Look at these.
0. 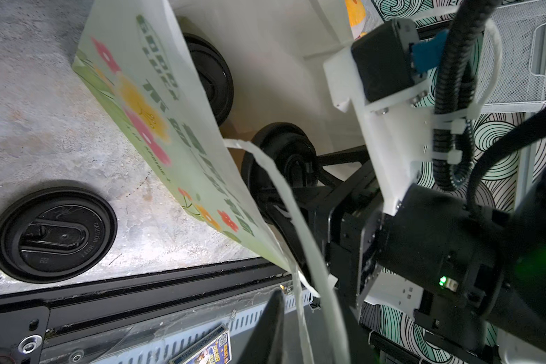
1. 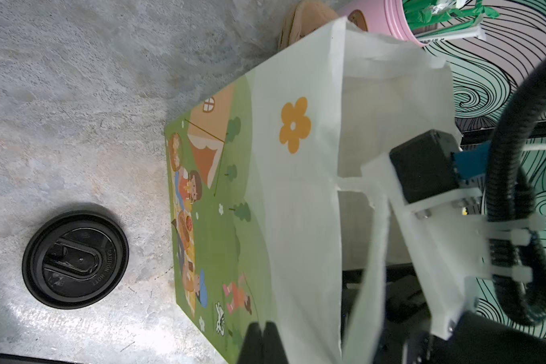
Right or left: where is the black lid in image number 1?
Left
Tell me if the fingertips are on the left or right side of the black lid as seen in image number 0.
Right
